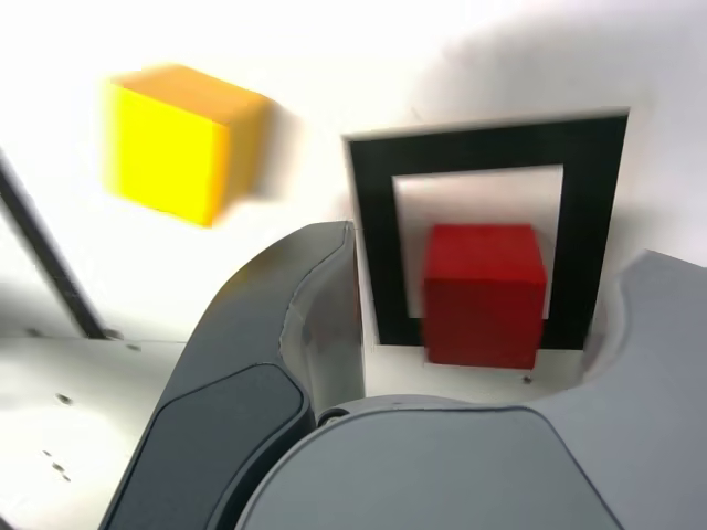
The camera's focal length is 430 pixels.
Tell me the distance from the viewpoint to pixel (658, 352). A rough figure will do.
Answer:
7 cm.
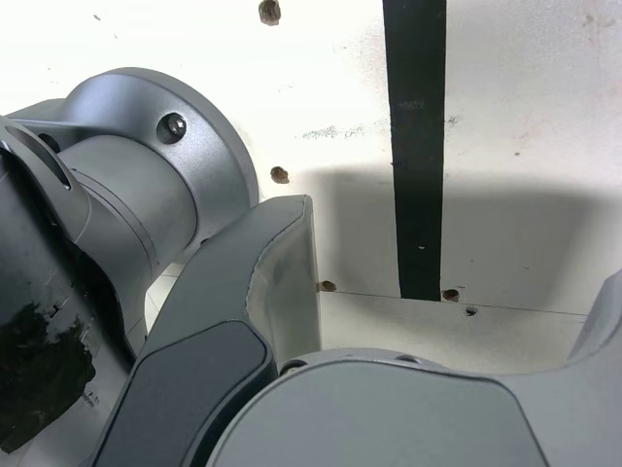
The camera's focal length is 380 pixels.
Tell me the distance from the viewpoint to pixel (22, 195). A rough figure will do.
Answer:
10 cm.
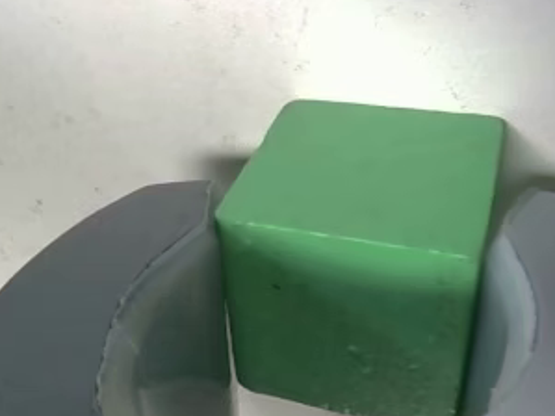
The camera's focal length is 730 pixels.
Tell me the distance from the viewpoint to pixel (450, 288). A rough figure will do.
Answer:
10 cm.
